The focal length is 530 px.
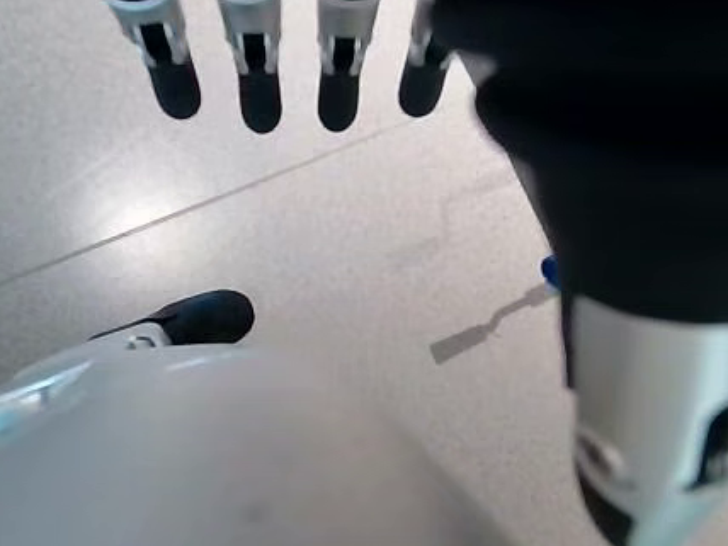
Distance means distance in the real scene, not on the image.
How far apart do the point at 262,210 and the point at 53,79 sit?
0.298 meters

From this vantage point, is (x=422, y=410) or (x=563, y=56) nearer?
(x=563, y=56)

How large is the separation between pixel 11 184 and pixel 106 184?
105 millimetres

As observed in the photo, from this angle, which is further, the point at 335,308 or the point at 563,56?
the point at 335,308

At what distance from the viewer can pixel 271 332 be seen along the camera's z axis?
63.4 cm

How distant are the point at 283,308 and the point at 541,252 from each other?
1.203ft

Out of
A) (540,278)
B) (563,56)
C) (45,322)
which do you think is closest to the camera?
(563,56)

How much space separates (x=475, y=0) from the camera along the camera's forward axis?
0.067 meters

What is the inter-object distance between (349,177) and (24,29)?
439 millimetres

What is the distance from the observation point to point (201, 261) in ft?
2.072

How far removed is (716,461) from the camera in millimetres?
117

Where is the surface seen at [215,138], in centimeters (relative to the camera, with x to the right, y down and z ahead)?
(-18.9, -17.0, 67.2)

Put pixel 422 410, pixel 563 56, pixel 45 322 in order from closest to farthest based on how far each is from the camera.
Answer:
1. pixel 563 56
2. pixel 45 322
3. pixel 422 410

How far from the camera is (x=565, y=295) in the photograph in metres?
0.093

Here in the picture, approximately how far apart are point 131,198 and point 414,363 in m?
0.402

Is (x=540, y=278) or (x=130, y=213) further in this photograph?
(x=540, y=278)

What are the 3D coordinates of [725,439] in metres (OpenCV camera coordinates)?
(0.074, 0.035, 0.113)

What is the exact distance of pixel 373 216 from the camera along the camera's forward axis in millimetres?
702

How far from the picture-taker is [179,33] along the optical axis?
5.73 inches

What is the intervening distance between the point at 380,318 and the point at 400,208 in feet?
0.500

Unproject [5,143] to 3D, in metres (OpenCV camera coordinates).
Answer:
(-0.423, -0.153, 0.609)

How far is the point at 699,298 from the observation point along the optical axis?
0.084 meters

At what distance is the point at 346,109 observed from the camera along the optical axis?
208 millimetres
